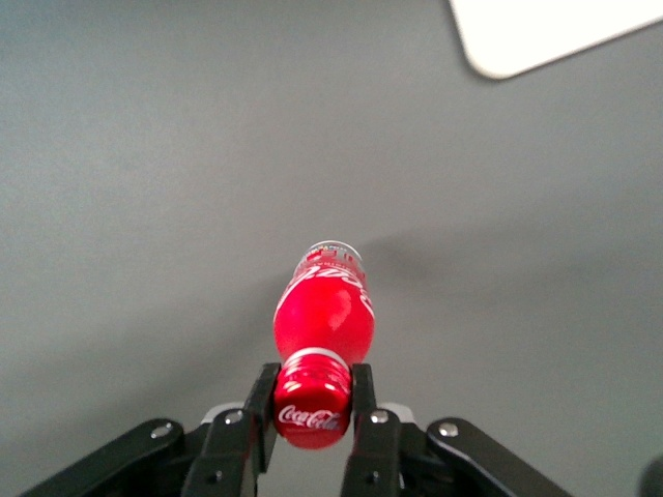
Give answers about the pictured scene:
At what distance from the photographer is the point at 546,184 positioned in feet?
1.36

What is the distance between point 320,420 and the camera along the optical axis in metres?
0.13

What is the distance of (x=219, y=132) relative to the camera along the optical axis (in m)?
0.39

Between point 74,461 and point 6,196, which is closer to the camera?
point 6,196

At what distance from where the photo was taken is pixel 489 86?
39.5 cm

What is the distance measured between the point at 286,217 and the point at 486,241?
210 millimetres

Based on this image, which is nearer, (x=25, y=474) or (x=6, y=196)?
(x=6, y=196)

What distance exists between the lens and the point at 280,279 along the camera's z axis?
0.41 meters

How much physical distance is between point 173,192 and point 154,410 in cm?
23.5

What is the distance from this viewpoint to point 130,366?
0.42 m

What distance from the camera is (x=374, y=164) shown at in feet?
1.31

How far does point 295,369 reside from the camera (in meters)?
0.14

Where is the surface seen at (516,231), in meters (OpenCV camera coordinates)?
(0.190, -0.019, 0.419)

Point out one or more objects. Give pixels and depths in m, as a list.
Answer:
- coke bottle (322, 316): 0.173 m

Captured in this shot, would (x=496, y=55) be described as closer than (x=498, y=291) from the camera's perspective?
Yes

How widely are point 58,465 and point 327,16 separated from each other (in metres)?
0.55

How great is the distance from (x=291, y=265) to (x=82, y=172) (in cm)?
22.3

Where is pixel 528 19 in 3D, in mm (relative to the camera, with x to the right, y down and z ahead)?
(188, -225, 385)
